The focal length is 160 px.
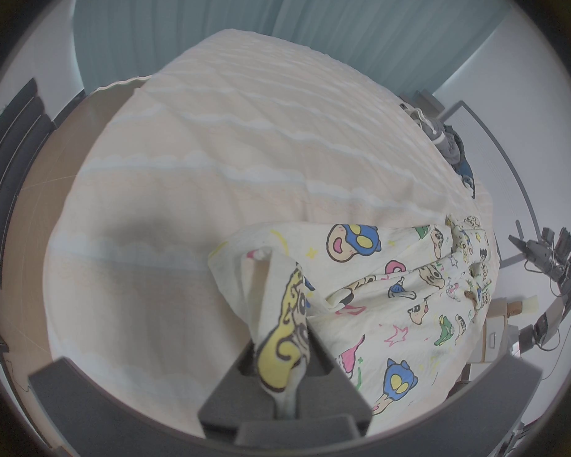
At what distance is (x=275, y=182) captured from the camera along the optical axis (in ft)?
0.444

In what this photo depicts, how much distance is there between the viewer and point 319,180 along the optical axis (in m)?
0.155

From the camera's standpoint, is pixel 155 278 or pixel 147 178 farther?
pixel 147 178

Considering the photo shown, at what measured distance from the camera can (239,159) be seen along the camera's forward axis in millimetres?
133

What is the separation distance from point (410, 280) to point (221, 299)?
0.550 feet

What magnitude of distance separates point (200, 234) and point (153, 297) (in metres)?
0.051

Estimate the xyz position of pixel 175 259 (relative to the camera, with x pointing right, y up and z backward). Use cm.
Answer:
(-7.0, -2.0, -8.8)

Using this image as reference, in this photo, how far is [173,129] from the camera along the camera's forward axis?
12.4cm

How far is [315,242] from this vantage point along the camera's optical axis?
10.8 centimetres

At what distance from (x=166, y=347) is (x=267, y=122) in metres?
0.224

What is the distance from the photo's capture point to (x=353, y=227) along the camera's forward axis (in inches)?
4.86

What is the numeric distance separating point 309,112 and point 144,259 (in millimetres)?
265

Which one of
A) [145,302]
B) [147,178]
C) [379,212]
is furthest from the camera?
[379,212]

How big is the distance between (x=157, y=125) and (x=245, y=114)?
10.0 centimetres

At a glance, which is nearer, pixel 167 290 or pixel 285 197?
pixel 167 290

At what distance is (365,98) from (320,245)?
51.0cm

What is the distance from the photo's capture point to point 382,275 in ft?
0.392

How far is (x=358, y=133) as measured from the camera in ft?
0.758

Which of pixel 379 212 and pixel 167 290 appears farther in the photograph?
pixel 379 212

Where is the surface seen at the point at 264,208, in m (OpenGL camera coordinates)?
(-0.016, 0.015, -0.123)

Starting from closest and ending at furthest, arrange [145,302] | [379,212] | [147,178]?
[145,302] < [147,178] < [379,212]

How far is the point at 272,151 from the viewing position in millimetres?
150

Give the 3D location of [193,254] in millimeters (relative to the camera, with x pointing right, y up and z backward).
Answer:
(-59, -16, -93)
